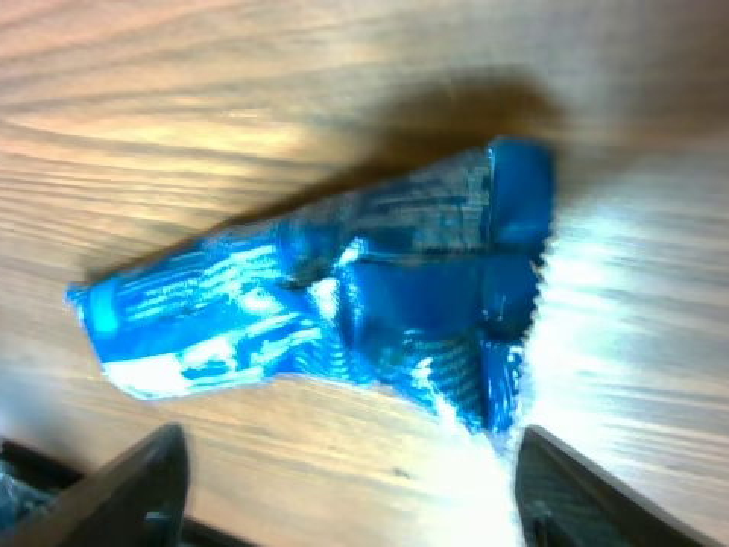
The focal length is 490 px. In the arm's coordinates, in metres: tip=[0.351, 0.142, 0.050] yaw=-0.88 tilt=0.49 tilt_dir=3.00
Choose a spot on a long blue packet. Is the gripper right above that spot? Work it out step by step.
Long blue packet: pixel (365, 290)
Where the gripper would land: (428, 264)
Gap right in the picture ≈ -0.004 m
Gap up in the picture ≈ 0.024 m, after correcting for the viewing angle (in raw pixels, the point is below the landing spot)
Picture right, in the arm's axes = (cos(yaw), sin(yaw)) = (cos(-0.88), sin(-0.88)) = (0.637, -0.771)
Picture up, in the arm's axes = (-sin(yaw), cos(yaw)) = (0.771, 0.637)
Move = gap right × picture right + gap up × picture up = -0.004 × (0.637, -0.771) + 0.024 × (0.771, 0.637) = (0.016, 0.018) m
New position = tip + move = (0.351, 0.142) + (0.016, 0.018) = (0.367, 0.160) m
Distance to move = √(0.016² + 0.018²) = 0.024 m
Lined up (within 0.02 m)? 0.024 ≥ 0.02, so no
